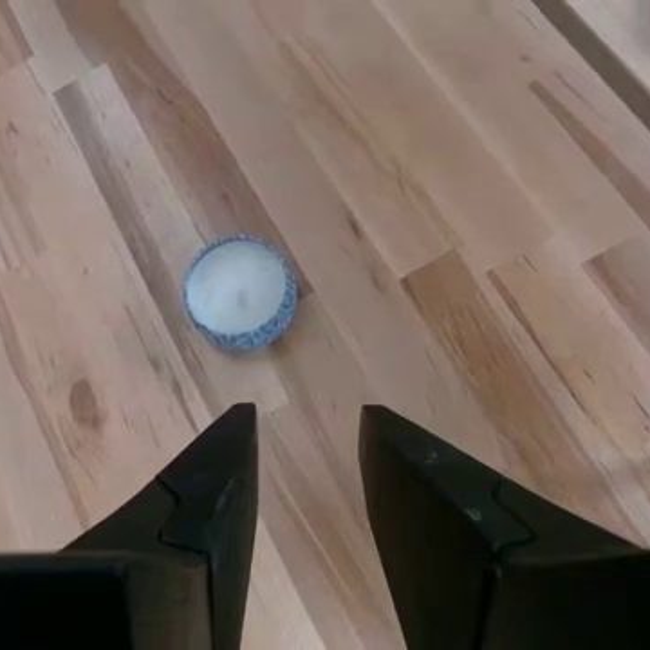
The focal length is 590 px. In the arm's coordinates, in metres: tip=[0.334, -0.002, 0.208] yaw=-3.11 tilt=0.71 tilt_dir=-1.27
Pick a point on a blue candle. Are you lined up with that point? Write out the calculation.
Blue candle: pixel (242, 293)
Spot straight below the gripper: (374, 486)
Error right in the picture ≈ -0.064 m
Error up in the picture ≈ 0.102 m
Picture right, in the arm's axes = (cos(yaw), sin(yaw)) = (cos(-3.11), sin(-3.11)) = (-1.000, -0.032)
Picture up, in the arm's axes = (-sin(yaw), cos(yaw)) = (0.032, -1.000)
Move = error right × picture right + error up × picture up = -0.064 × (-1.000, -0.032) + 0.102 × (0.032, -1.000) = (0.067, -0.100) m
New position = tip + move = (0.334, -0.002) + (0.067, -0.100) = (0.401, -0.102) m
Length of the move = √(0.067² + (-0.100)²) = 0.120 m
Lined up (within 0.02 m)? 0.120 ≥ 0.02, so no
